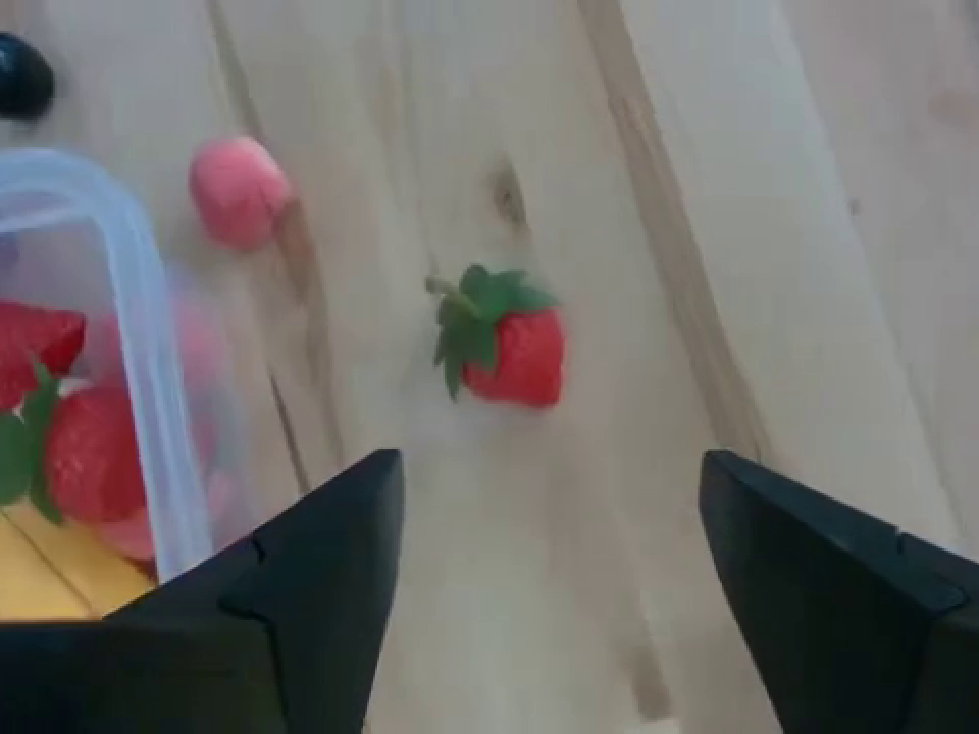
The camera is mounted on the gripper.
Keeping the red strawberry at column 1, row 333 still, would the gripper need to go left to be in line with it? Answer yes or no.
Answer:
Yes
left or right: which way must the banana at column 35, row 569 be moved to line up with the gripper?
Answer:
Right
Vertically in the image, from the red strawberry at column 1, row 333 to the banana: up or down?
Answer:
Down
